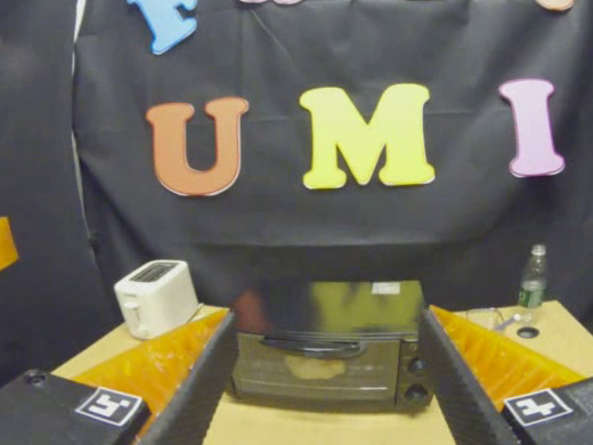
Are the camera and the spot at <221, 91> less than 40 centimeters apart? Return a boolean.
false
Estimate the distance from the camera to the spot at <281, 374>.
56.5 centimeters
The spot at <297, 386> nearer to the lens than the spot at <358, 160>? Return a boolean.
true
Checking: how far is the spot at <456, 258> from my camera right now?
93.7 centimeters
Measure how far the spot at <358, 160> and the spot at <82, 294> are from each other.
96.5 centimeters
How far apart are the spot at <315, 153> and the spot at <281, 374> in real space, point to point?
64.6 centimeters
